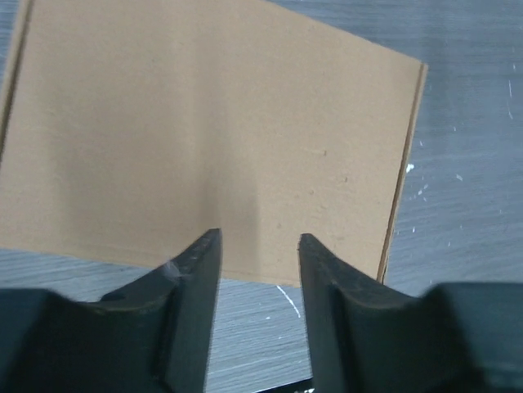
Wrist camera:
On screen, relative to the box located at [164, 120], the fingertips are lower.
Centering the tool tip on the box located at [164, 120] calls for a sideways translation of 56 mm to the left.
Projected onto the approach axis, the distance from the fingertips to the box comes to 75 mm.
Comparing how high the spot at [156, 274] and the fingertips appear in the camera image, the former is lower.
